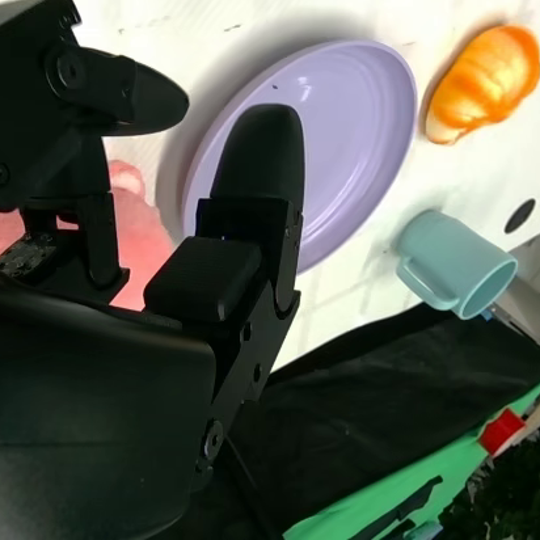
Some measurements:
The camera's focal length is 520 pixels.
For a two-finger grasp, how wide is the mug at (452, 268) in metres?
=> 0.110 meters
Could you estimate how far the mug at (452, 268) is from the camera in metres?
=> 0.492 meters
